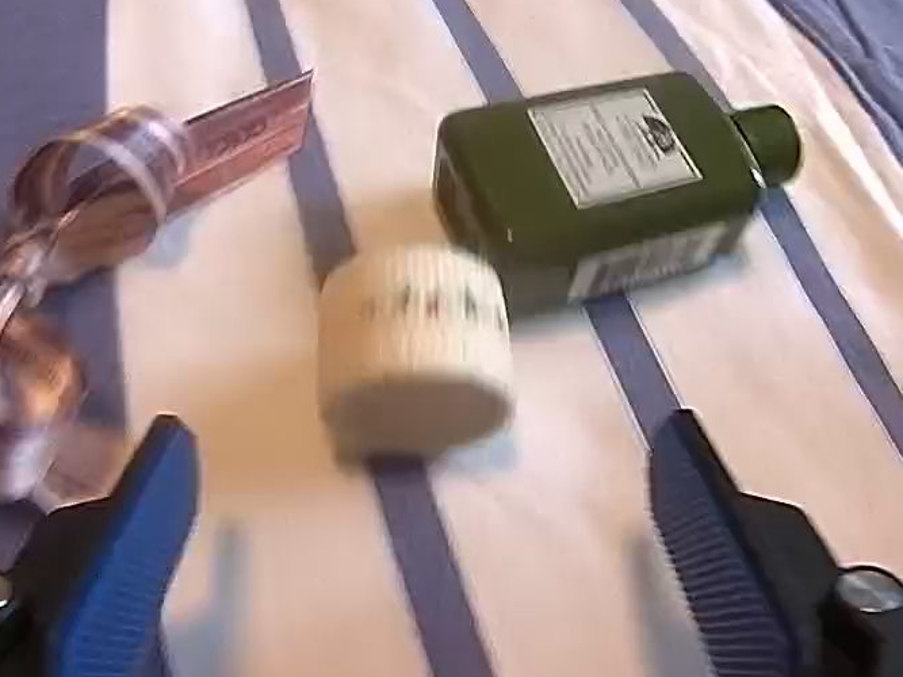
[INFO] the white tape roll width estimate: 3.2 centimeters
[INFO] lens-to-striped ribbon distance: 15.8 centimeters
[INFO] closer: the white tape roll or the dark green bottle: the white tape roll
